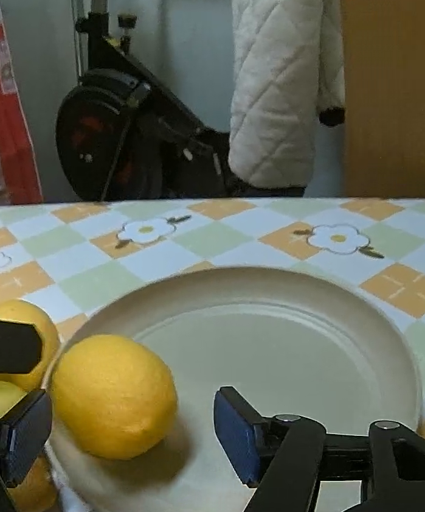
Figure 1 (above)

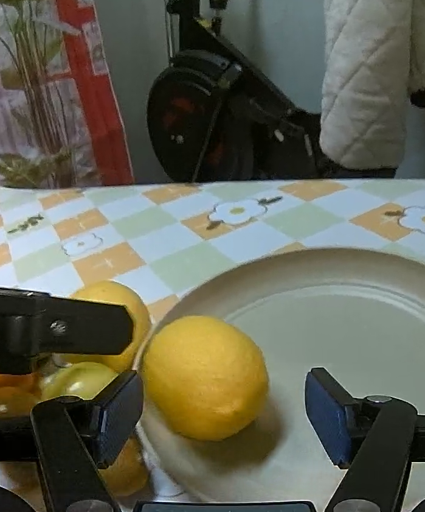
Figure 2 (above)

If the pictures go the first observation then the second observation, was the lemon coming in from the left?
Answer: yes
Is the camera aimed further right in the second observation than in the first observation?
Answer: no
